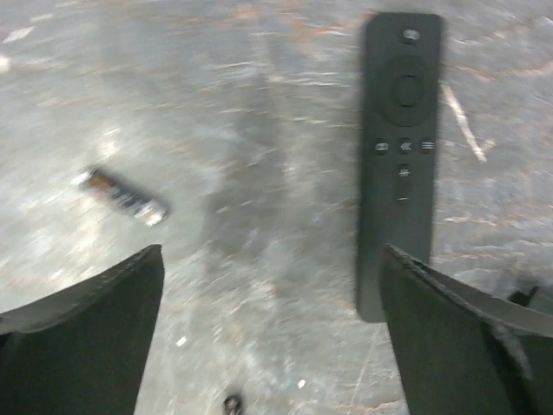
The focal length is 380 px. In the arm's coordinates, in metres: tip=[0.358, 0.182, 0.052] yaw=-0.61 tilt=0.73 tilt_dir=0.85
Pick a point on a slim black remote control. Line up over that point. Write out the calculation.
Slim black remote control: at (402, 35)
Going straight down, the gripper lands at: (262, 228)
Offset right in the image ≈ 0.064 m
Offset up in the image ≈ 0.092 m
Image right, in the arm's axes = (cos(yaw), sin(yaw)) = (cos(-0.61), sin(-0.61)) = (0.820, -0.573)
Image up, in the arm's axes = (-sin(yaw), cos(yaw)) = (0.573, 0.820)
Move = offset right × image right + offset up × image up = 0.064 × (0.820, -0.573) + 0.092 × (0.573, 0.820) = (0.105, 0.039) m
New position = tip + move = (0.358, 0.182) + (0.105, 0.039) = (0.463, 0.221) m
Length of the move = √(0.105² + 0.039²) = 0.112 m
Lined up before the move (within 0.02 m)? 0.112 ≥ 0.02, so no
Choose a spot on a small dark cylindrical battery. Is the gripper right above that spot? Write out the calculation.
Small dark cylindrical battery: at (98, 180)
Going straight down, the gripper lands at: (262, 228)
Offset right in the image ≈ -0.078 m
Offset up in the image ≈ 0.026 m
Image right, in the arm's axes = (cos(yaw), sin(yaw)) = (cos(-0.61), sin(-0.61)) = (0.820, -0.573)
Image up, in the arm's axes = (-sin(yaw), cos(yaw)) = (0.573, 0.820)
Move = offset right × image right + offset up × image up = -0.078 × (0.820, -0.573) + 0.026 × (0.573, 0.820) = (-0.049, 0.066) m
New position = tip + move = (0.358, 0.182) + (-0.049, 0.066) = (0.309, 0.248) m
Length of the move = √((-0.049)² + 0.066²) = 0.082 m
Lined up (within 0.02 m)? 0.082 ≥ 0.02, so no
